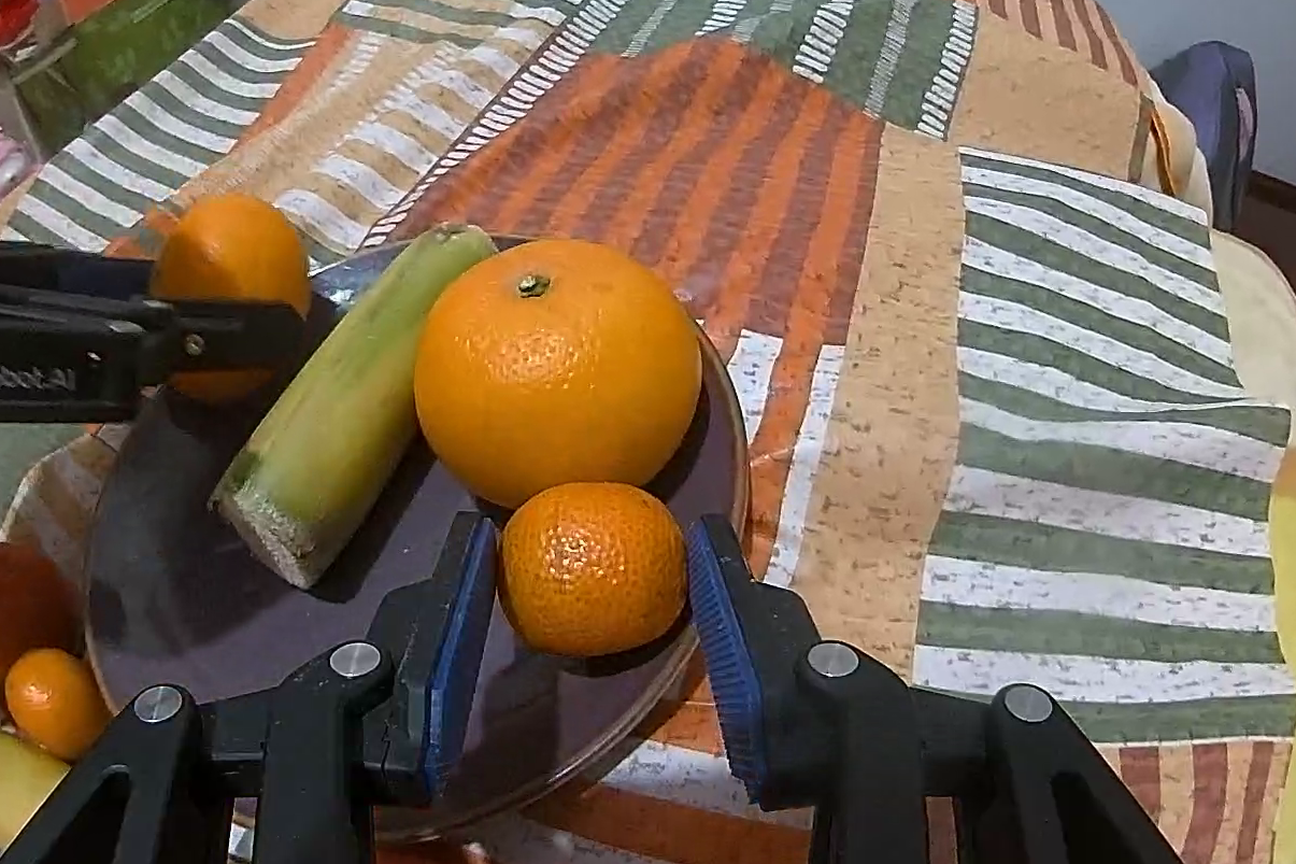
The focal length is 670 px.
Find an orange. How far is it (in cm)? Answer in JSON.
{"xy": [559, 357], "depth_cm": 13.2}
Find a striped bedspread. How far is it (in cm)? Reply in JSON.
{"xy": [1043, 444], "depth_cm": 14.0}
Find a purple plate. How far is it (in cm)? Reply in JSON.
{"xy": [176, 605], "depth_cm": 15.4}
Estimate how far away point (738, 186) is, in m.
0.235
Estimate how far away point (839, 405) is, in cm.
16.1
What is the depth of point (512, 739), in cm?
11.7
